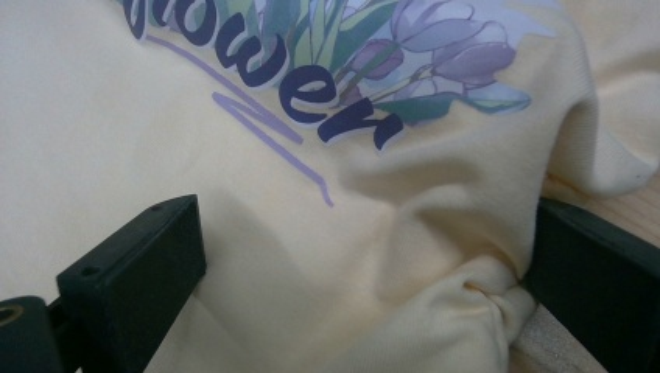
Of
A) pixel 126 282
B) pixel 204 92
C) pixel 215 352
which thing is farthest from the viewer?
pixel 204 92

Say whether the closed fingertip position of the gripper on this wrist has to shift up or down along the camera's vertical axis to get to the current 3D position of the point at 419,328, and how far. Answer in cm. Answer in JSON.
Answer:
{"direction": "down", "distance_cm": 2.3}

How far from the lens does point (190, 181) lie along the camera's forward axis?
10.3 cm

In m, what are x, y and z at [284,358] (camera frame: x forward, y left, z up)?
(0.087, 0.012, -0.045)

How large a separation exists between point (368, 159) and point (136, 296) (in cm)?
6.0

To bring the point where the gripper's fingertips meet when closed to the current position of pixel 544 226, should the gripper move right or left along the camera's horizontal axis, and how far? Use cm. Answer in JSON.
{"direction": "right", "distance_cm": 4.0}

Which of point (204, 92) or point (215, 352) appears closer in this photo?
point (215, 352)

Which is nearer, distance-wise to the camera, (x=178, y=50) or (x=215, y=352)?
(x=215, y=352)

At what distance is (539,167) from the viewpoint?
0.068m

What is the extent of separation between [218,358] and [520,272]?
0.081m

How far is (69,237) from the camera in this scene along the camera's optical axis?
0.336ft

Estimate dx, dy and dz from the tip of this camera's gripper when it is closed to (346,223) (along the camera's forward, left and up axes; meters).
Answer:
(-0.021, 0.004, -0.003)

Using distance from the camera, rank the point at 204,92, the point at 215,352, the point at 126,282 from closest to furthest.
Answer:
the point at 126,282 → the point at 215,352 → the point at 204,92

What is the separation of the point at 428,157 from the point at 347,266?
35 mm

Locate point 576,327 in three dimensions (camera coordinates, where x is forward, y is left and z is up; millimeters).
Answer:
(71, -53, -30)

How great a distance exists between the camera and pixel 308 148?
9.7 centimetres

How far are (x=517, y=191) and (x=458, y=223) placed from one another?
1.4 centimetres

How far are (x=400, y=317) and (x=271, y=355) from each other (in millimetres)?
38

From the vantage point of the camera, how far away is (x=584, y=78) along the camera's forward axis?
0.213 ft

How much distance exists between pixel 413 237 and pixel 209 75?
86 mm

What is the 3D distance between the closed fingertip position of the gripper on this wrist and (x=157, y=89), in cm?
8.3

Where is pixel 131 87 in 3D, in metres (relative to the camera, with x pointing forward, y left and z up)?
(0.125, 0.074, 0.037)

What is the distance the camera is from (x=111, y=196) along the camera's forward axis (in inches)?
4.25

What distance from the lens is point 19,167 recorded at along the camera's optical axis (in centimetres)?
11.1

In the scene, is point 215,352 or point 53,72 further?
point 53,72

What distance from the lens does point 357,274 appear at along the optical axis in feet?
0.291

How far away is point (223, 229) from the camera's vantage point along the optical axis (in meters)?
0.096
